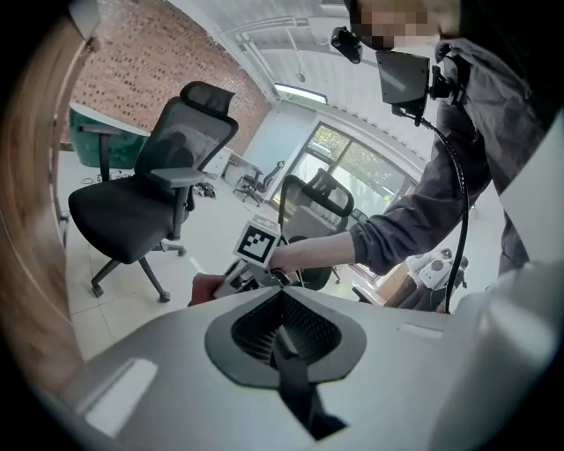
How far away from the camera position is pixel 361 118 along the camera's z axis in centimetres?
218.6

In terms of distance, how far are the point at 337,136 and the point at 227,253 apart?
3.548m

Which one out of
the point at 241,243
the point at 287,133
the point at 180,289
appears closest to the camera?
the point at 241,243

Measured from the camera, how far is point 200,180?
0.434 meters

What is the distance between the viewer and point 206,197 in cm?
190.9

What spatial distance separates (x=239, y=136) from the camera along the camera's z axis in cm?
295.9

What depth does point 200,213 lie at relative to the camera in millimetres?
1486

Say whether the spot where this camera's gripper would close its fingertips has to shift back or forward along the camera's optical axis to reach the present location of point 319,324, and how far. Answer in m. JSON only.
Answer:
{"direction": "back", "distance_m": 0.046}

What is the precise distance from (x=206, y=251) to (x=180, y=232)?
61.8 centimetres

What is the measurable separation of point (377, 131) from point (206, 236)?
3.635m

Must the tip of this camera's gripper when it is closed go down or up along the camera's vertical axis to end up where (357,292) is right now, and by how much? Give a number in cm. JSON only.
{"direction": "down", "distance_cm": 31.6}

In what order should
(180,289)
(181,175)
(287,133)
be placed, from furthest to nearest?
(287,133) → (180,289) → (181,175)

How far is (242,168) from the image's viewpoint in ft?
9.830

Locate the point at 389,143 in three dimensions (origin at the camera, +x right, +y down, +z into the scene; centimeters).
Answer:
(228.6, -168.2, 209.0)

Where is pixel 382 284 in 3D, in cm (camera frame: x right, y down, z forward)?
(233.6, 142.1, 246.8)

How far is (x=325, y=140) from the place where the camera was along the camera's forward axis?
299.6 cm

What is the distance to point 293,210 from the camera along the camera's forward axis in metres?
0.629

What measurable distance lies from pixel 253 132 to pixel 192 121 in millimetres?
3327

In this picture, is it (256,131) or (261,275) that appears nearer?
(261,275)

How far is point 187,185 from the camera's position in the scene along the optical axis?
0.355 meters

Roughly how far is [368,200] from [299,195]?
2943 millimetres

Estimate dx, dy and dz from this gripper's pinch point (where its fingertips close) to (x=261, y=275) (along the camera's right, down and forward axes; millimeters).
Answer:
(-44, 40, 116)

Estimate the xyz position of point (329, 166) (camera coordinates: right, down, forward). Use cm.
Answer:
(118.6, -141.5, 306.4)

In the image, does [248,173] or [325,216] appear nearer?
[325,216]

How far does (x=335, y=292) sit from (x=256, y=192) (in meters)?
2.689

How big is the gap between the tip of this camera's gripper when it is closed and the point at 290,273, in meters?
0.167
